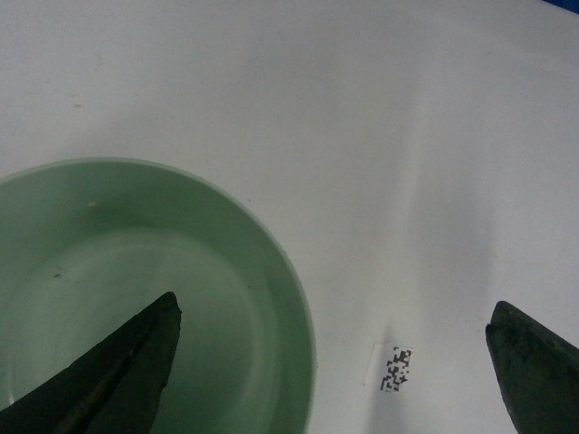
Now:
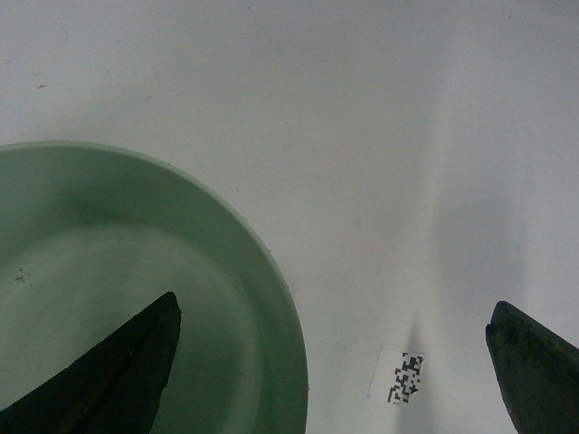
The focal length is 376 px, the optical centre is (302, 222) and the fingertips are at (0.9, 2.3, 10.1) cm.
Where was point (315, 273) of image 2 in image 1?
[317, 274]
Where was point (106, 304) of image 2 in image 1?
[134, 299]
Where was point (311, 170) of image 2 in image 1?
[313, 180]
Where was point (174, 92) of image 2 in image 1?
[194, 112]
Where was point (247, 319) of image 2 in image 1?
[258, 315]
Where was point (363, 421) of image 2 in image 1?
[359, 407]
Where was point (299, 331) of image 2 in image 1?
[311, 324]
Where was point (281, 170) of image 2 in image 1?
[287, 181]
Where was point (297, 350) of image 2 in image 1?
[308, 342]
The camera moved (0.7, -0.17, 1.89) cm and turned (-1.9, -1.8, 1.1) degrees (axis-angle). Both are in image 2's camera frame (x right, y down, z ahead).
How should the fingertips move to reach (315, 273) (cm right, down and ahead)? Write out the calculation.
Match in image 1: (317, 274)
Lens distortion: small
Without the rotation = (317, 274) rotated by (1.9, 1.8, -1.1) degrees = (330, 261)
Disparity in x = 330 − 315 = 15 px
Pixels from centre = 330 − 302 = 28 px
Depth = (focal length × move right − pixels from centre × move ahead) ÷ disparity = (376 × 0.7 − 28 × 1.89) ÷ 15 = (263.2 − 52.92) ÷ 15 = 210.28 ÷ 15 = 14.0 cm
Right of the camera = (x − centre x) × depth ÷ focal length = (315 − 302) × 14.0 ÷ 376 = 0.5 cm
Down from the camera = (y − centre y) × depth ÷ focal length = (273 − 222) × 14.0 ÷ 376 = 1.9 cm
Offset = (right, down, depth) − fingertips = (0.5, 1.9, 14.0) − (0.9, 2.3, 10.1) = (-0.4, -0.4, 3.9) cm
Would closing now pinch that exact spot? no
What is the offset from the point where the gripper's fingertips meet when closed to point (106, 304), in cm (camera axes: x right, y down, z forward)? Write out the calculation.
Match in image 1: (134, 299)
Lens distortion: small
Without the rotation = (134, 299) rotated by (1.9, 1.8, -1.1) degrees = (150, 288)
Disparity in x = 150 − 106 = 44 px
Pixels from centre = 150 − 302 = -152 px
Depth = (focal length × move right − pixels from centre × move ahead) ÷ disparity = (376 × 0.7 − (-152) × 1.89) ÷ 44 = (263.2 − (-287.28)) ÷ 44 = 550.48 ÷ 44 = 12.5 cm
Right of the camera = (x − centre x) × depth ÷ focal length = (106 − 302) × 12.5 ÷ 376 = -6.5 cm
Down from the camera = (y − centre y) × depth ÷ focal length = (304 − 222) × 12.5 ÷ 376 = 2.7 cm
Offset = (right, down, depth) − fingertips = (-6.5, 2.7, 12.5) − (0.9, 2.3, 10.1) = (-7.4, 0.4, 2.4) cm
Would closing now pinch that exact spot? no
